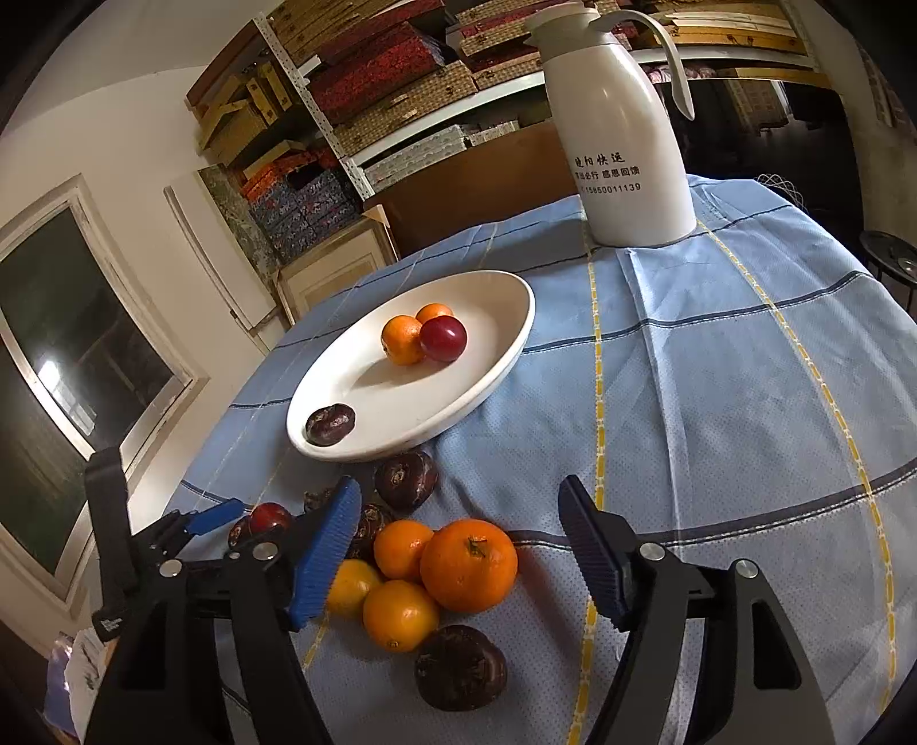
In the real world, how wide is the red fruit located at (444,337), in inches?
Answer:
1.6 inches
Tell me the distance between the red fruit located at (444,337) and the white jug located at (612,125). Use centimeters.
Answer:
27.9 centimeters
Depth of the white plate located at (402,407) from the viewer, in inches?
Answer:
11.6 inches
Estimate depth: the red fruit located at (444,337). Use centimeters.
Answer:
28.9 centimeters
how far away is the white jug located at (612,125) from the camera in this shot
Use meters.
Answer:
0.255 meters
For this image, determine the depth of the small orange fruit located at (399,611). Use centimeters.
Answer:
13.5 centimeters
